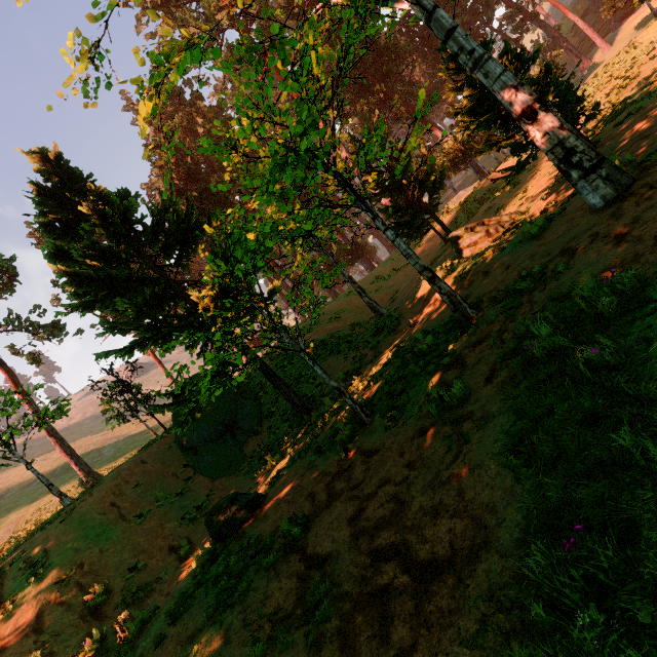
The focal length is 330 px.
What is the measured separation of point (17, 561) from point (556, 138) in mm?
20177

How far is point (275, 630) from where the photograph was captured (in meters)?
4.06

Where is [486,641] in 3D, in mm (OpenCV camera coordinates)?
(1144, 2269, 2385)

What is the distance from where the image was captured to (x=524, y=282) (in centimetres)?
647

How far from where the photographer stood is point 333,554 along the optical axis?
15.4 ft

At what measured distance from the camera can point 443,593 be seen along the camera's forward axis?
297cm

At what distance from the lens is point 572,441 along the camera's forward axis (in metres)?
3.12

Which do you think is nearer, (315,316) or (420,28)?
(315,316)

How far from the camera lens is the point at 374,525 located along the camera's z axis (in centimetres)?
455

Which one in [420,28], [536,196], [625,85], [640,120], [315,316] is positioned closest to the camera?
[315,316]

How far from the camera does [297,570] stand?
4.88m

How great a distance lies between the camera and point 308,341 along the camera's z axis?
22.5m

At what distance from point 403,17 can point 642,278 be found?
57386 mm

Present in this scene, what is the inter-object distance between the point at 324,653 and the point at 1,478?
64345mm

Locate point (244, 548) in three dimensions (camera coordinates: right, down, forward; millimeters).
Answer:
(-1591, 4187, 6246)

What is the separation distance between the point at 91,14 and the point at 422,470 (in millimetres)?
11173

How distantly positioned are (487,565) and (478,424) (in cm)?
190

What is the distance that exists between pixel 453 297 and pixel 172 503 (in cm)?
1311

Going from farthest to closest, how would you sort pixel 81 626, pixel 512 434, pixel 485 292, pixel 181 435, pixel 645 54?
pixel 645 54 > pixel 181 435 > pixel 81 626 > pixel 485 292 > pixel 512 434

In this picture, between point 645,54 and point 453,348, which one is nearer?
point 453,348

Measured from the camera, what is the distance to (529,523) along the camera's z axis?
279 cm

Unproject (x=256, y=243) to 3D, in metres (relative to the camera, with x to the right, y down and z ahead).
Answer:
(-1.27, -1.49, 5.78)

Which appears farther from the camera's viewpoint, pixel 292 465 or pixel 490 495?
pixel 292 465
